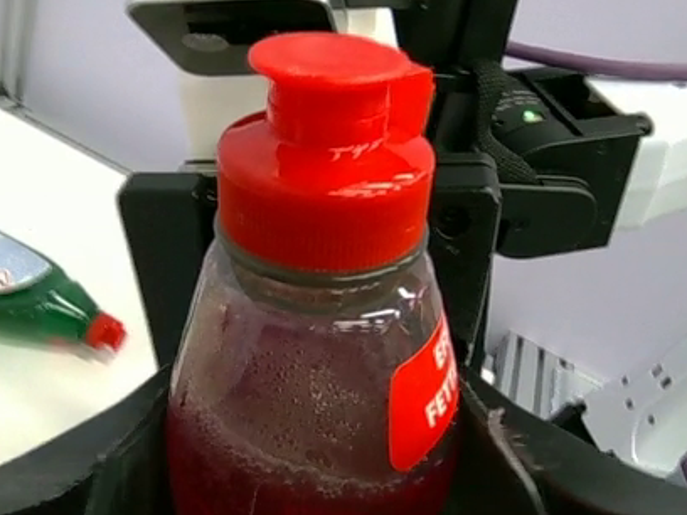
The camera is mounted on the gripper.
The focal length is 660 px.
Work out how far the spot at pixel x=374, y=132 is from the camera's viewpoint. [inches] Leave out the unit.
3.6
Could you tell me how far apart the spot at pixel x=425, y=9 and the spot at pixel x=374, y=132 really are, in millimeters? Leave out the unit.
136
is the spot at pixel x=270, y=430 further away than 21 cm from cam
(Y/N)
N
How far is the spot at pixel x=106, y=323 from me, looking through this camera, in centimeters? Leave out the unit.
53.1
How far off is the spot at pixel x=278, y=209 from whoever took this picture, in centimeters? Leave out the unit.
9.0
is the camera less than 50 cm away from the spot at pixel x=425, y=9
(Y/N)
Y
